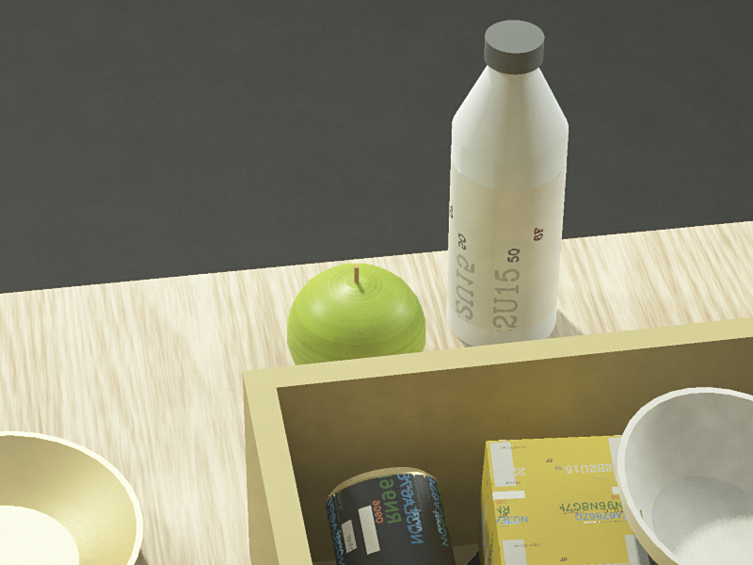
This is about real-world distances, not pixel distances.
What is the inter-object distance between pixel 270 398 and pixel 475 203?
0.674 feet

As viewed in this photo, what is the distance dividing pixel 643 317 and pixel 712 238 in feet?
0.28

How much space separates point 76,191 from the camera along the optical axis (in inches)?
97.78

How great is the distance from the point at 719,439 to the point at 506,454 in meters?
0.10

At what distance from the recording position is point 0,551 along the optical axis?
4.039 feet

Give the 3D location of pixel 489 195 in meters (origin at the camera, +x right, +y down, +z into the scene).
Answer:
(0.058, -0.045, 1.290)

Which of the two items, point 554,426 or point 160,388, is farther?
point 160,388

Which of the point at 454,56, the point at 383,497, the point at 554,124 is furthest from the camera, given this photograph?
the point at 454,56

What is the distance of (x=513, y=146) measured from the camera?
1272mm

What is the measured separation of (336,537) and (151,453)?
188 millimetres

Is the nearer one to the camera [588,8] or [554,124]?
[554,124]

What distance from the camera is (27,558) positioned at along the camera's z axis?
4.027ft

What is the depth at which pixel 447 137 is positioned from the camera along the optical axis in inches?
100.67

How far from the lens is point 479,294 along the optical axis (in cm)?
133.4

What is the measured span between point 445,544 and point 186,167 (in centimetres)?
142.5

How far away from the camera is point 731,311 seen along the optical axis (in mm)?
1383

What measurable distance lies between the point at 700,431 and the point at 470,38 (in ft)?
5.23

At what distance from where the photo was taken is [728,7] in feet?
9.02

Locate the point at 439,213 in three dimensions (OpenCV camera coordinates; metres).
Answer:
(0.061, -0.068, 2.460)

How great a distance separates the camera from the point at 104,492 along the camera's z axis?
1242 millimetres

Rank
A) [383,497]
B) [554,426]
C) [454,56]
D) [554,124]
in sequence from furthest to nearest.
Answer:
[454,56] → [554,124] → [554,426] → [383,497]

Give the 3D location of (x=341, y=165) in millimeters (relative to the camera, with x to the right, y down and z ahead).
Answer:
(-36, -118, 2520)
